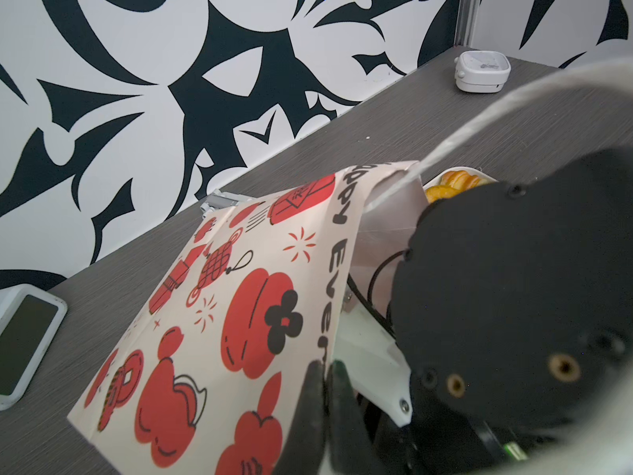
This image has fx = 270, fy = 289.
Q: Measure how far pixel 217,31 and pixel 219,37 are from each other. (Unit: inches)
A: Roughly 0.3 in.
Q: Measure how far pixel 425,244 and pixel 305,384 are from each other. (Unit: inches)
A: Roughly 2.2 in.
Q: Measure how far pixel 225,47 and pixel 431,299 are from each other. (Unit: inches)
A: Roughly 20.1 in.
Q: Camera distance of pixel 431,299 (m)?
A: It's roughly 0.077 m from the lens.
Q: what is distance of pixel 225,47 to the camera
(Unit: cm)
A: Pixel 225,47 sits about 43.5 cm away.
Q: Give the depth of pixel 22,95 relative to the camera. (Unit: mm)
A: About 350 mm.
